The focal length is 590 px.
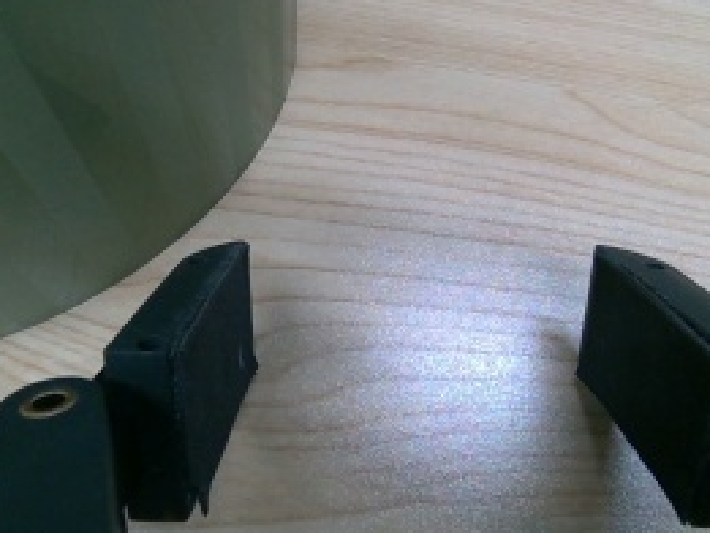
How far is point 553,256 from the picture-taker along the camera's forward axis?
0.119 meters

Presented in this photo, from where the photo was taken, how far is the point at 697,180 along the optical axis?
0.128m

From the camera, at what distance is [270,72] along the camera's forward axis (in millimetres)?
123

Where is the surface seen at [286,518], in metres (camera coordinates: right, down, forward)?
(-0.011, 0.041, 0.097)

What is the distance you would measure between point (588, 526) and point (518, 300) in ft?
0.134

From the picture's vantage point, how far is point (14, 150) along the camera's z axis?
8.0 centimetres

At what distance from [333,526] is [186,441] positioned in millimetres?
41

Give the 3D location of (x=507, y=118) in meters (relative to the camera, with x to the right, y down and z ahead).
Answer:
(0.036, -0.035, 0.136)

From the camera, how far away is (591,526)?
0.316ft

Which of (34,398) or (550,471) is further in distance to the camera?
(550,471)

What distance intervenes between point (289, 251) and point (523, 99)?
68 mm

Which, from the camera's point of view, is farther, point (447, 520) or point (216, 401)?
point (447, 520)

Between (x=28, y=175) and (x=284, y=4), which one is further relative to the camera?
(x=284, y=4)

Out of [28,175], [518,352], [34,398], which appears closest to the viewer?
[34,398]

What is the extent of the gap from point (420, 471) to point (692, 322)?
2.00 inches

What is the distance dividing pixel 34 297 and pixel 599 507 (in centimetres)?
10.4

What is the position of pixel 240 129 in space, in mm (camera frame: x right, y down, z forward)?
(-23, -28, 120)

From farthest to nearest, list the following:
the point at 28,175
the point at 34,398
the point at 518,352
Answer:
the point at 518,352 > the point at 28,175 > the point at 34,398

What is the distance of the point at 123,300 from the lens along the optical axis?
0.116m

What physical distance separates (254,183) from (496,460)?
0.074 meters

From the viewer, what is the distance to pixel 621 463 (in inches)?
3.96

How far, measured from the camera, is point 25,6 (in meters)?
0.067

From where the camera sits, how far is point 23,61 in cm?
7.1
